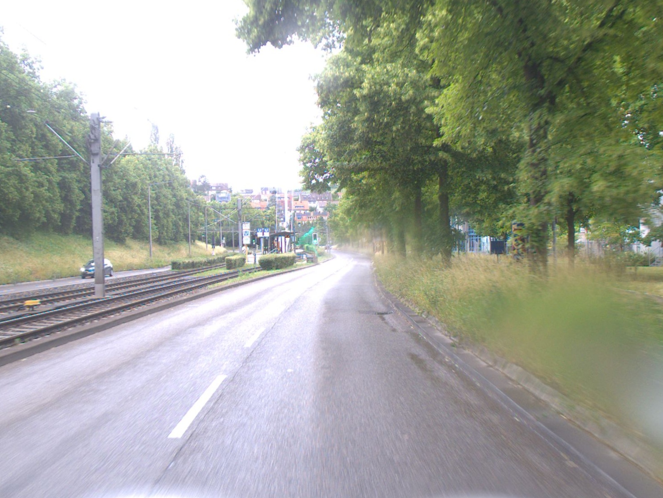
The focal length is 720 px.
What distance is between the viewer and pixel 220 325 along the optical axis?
1555cm

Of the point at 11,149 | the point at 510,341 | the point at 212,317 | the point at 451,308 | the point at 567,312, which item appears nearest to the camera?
the point at 567,312

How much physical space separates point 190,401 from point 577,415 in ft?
12.6

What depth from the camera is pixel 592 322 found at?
7.77m

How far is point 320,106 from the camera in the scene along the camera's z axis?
1993cm

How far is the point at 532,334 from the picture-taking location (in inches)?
347

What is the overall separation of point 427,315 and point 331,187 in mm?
15907

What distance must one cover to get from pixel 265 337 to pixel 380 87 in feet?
25.2

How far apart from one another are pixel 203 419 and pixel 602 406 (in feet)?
11.7

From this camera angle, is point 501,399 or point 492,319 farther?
point 492,319

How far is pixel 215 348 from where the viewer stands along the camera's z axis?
11.9 meters

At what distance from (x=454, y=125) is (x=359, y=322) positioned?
4.78 metres

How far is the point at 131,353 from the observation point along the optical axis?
11.2 m

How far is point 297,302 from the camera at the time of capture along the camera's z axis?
23.0 metres

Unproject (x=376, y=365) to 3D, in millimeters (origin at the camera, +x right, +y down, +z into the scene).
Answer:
(625, 1538, 10075)

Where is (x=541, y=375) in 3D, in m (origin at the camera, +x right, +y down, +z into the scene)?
(2.30, 1.33, 7.96)

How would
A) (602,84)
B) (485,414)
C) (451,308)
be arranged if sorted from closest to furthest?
(485,414) < (602,84) < (451,308)

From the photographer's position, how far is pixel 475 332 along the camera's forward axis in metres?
10.9

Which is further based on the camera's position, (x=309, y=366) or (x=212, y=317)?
(x=212, y=317)

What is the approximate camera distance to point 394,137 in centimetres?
2111

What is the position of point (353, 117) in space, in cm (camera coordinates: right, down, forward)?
(62, -345, 1994)

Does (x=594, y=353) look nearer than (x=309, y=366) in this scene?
Yes

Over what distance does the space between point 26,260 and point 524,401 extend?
2085 inches
